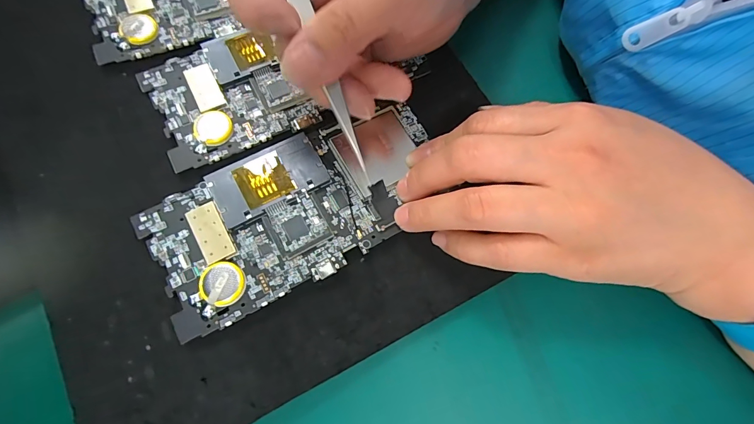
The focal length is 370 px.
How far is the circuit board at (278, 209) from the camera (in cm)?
19.3
